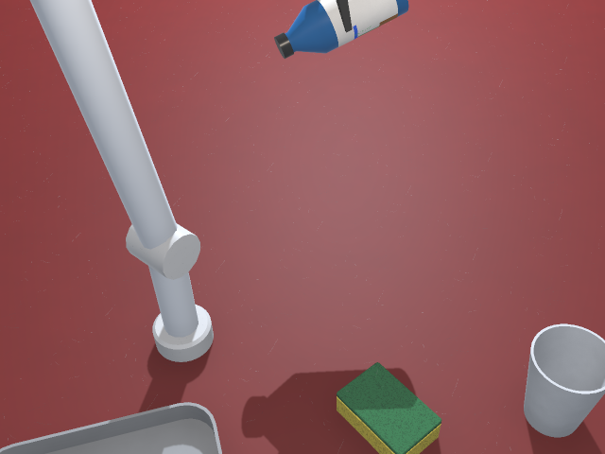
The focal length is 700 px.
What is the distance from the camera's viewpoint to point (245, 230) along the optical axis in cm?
107.9

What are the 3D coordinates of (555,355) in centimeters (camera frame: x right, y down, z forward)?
(29.7, 15.0, 82.0)

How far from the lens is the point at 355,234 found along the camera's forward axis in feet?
3.50

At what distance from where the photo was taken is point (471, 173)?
1165mm

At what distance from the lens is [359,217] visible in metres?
1.09

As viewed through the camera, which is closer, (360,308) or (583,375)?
(583,375)

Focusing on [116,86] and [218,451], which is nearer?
[116,86]

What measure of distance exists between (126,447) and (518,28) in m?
1.19

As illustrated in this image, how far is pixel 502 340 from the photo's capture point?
91.7 cm

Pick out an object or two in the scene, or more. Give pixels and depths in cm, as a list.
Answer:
- sponge (388, 412): 80.2 cm
- cup (568, 368): 82.6 cm
- bottle (329, 26): 85.3 cm

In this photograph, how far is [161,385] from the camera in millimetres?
880

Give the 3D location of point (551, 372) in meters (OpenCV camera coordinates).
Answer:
(0.298, 0.174, 0.837)

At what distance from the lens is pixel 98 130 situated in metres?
0.64

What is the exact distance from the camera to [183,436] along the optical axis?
0.82 meters

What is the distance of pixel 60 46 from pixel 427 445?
57.6 centimetres

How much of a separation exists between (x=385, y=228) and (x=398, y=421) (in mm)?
357

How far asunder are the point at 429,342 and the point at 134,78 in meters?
0.83

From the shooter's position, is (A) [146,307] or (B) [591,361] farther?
(A) [146,307]
